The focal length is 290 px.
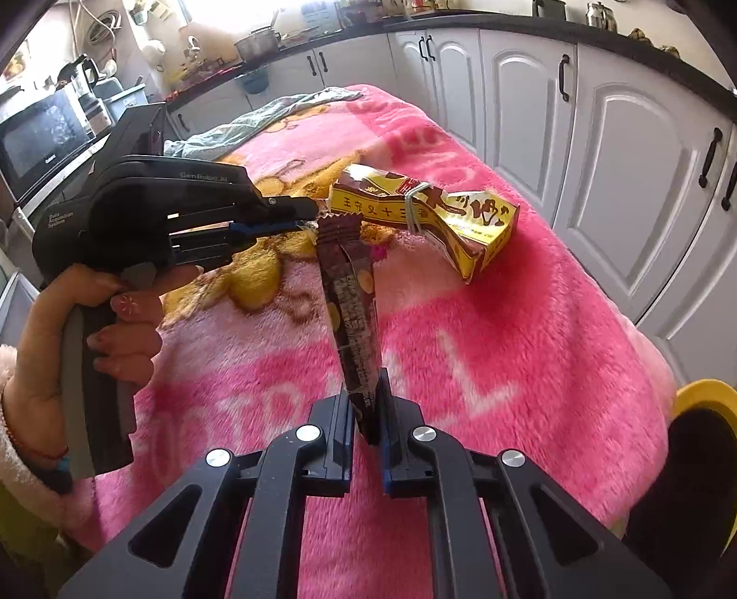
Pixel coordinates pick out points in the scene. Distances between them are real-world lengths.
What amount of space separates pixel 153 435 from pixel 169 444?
0.062ft

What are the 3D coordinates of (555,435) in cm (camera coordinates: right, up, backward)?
(7.8, -5.6, -9.2)

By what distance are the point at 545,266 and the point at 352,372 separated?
121mm

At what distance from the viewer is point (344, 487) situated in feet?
0.214

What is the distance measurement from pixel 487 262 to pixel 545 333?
0.168 feet

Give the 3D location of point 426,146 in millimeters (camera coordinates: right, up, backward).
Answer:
(60, 155, -261)

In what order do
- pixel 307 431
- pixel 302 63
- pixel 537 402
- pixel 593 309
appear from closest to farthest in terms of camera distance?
pixel 307 431 < pixel 537 402 < pixel 593 309 < pixel 302 63

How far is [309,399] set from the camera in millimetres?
131

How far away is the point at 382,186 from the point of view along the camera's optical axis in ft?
0.576

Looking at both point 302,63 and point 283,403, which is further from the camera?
point 302,63

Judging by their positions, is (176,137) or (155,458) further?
(176,137)

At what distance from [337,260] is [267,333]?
9.9 cm

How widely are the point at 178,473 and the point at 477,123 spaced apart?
47.80 inches

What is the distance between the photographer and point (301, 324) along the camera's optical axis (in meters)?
0.160

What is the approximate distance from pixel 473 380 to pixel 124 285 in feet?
0.584

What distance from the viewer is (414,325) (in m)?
0.145

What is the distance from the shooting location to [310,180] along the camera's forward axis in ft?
0.832

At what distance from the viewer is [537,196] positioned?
77.3 cm

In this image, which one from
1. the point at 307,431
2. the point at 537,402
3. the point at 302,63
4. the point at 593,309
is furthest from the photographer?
the point at 302,63

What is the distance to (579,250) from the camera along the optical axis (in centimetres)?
66.3

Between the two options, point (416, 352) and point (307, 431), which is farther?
point (416, 352)

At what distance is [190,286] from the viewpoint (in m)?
0.206

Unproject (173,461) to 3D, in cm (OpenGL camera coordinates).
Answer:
(-11.2, -9.3, -11.9)
